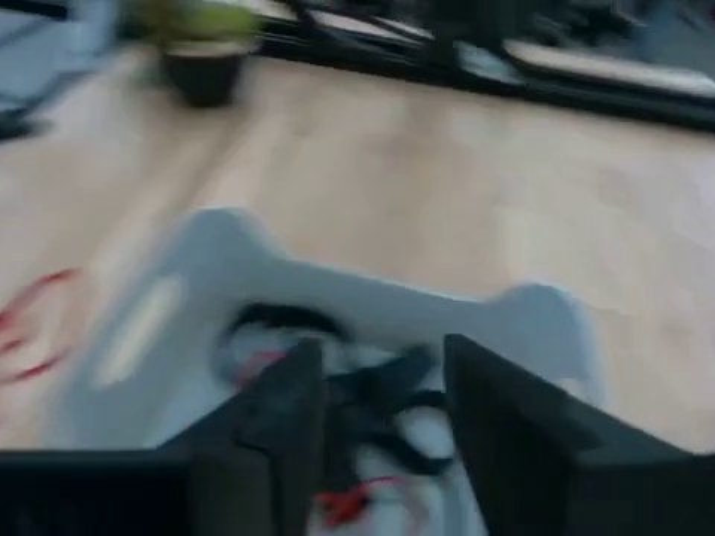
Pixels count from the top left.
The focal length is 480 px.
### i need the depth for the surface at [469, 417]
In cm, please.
8.8 centimeters

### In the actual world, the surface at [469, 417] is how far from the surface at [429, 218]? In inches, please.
12.1 inches

